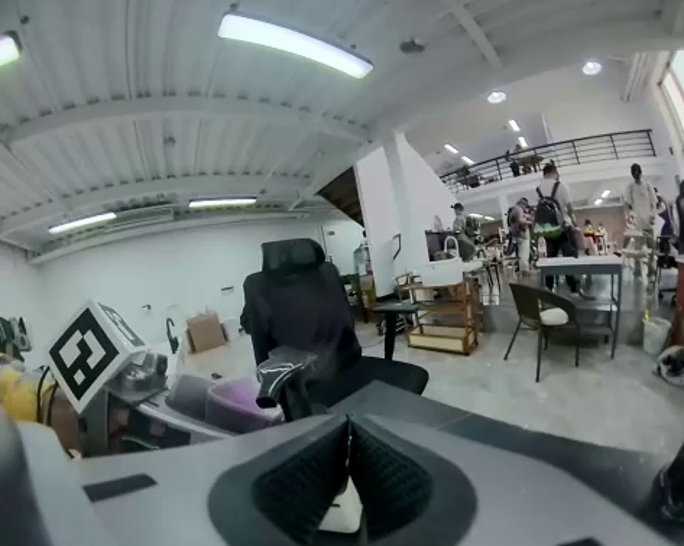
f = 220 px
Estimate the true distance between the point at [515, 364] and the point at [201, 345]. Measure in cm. 480.2 cm
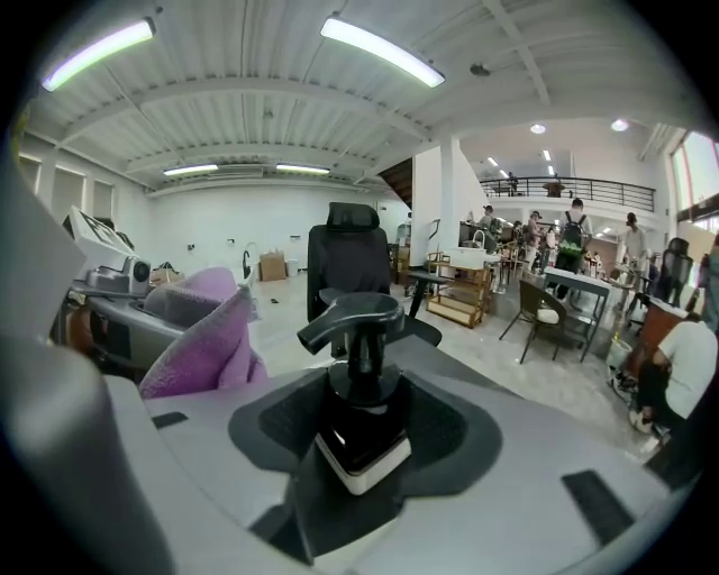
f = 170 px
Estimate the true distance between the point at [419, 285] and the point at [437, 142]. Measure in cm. 280.7 cm
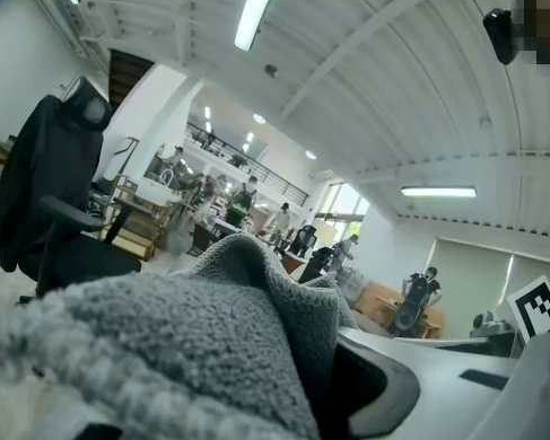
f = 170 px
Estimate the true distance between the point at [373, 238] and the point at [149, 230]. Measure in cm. 521.4 cm
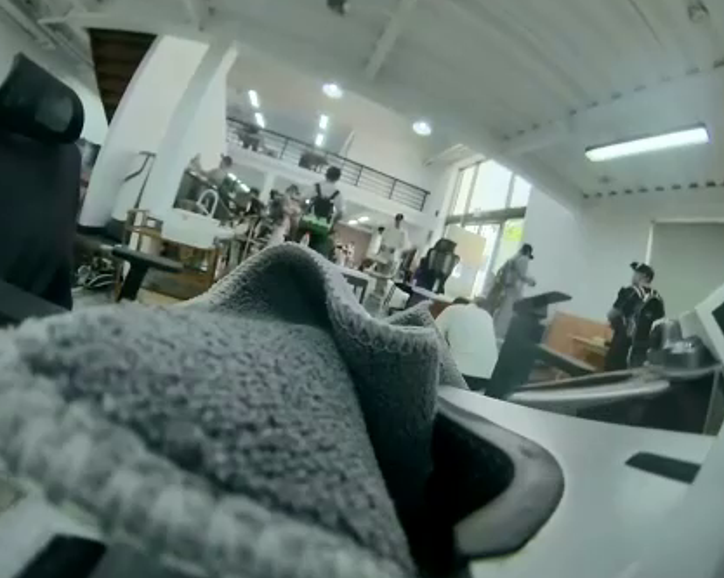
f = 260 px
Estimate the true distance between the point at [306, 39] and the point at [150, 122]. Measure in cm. 202.4 cm
